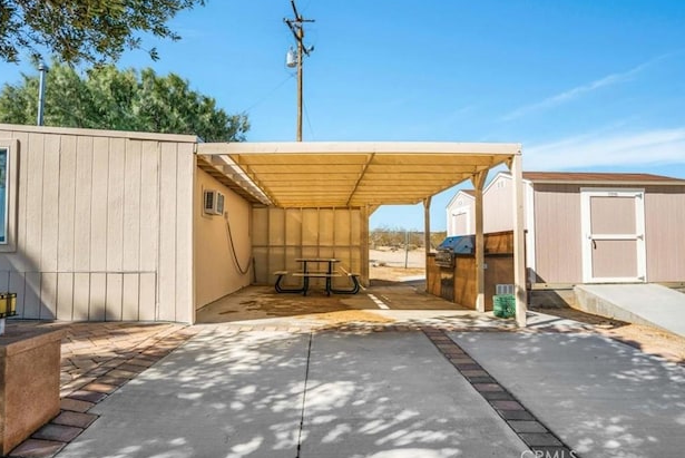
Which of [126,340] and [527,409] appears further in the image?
[126,340]

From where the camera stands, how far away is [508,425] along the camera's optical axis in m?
2.44

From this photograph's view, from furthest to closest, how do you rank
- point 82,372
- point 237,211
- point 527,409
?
point 237,211 > point 82,372 > point 527,409

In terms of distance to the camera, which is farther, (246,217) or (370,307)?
(246,217)

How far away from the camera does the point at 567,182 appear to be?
26.4 ft

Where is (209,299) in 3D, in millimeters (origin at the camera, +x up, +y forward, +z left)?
(-1400, 7590, 2639)

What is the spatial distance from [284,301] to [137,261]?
330 centimetres

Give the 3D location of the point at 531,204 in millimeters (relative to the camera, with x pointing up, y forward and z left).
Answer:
(519, 8029, -4027)

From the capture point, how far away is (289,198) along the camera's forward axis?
34.3 feet

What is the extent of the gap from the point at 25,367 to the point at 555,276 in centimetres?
857

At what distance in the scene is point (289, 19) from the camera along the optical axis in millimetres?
11785

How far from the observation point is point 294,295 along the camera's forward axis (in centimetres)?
913

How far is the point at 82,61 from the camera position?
15.8ft

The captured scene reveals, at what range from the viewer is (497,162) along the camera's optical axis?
604cm

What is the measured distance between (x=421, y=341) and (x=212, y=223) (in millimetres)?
5031

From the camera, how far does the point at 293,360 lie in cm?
379

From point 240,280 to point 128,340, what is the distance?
580 centimetres

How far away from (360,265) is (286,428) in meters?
9.24

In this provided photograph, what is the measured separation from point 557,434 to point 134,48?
19.8ft

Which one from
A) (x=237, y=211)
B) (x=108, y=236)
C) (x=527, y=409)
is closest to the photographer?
(x=527, y=409)

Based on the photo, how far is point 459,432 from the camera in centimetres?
233

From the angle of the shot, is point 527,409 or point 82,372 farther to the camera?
point 82,372

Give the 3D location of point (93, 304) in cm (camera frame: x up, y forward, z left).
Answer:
(-110, 552, 360)
